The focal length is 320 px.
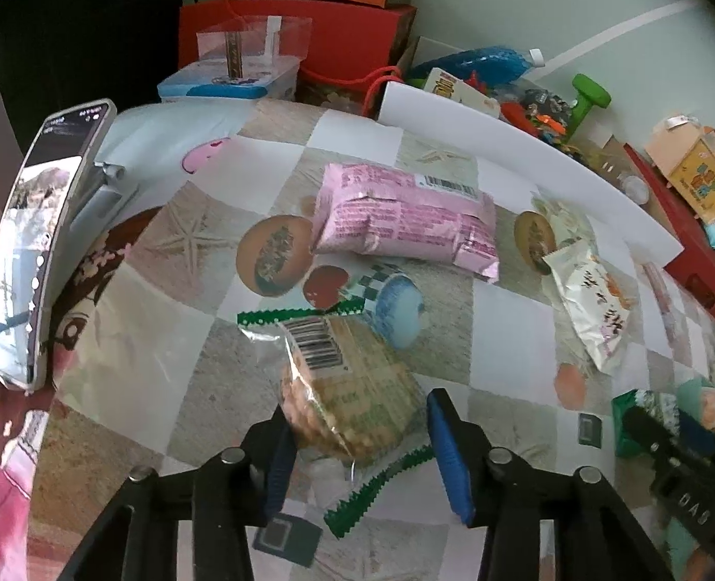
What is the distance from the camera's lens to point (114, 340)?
0.335ft

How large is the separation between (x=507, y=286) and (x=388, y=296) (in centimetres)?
7.9

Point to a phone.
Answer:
(33, 248)

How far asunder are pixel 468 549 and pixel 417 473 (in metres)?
0.047

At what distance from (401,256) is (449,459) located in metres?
0.105

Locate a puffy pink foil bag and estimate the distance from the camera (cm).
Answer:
[406, 215], 14.7 cm

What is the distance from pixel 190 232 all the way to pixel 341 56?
30.4 centimetres

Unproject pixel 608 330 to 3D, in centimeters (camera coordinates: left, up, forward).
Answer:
(-16.3, -2.2, 15.9)

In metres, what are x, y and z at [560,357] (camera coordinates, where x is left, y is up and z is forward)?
(-0.124, -0.038, 0.162)

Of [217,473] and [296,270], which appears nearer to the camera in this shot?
[217,473]

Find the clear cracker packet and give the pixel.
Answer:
(348, 400)

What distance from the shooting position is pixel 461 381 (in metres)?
0.143

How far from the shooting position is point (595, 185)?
24.4cm

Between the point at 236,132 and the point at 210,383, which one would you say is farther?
the point at 236,132

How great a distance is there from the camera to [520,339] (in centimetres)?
16.2

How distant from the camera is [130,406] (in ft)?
0.327

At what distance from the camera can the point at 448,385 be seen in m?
0.141

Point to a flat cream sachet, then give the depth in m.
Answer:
(592, 300), 0.168 m

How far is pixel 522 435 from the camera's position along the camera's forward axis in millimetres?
133

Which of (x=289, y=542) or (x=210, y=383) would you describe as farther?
(x=210, y=383)

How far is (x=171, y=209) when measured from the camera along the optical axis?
14.3 cm
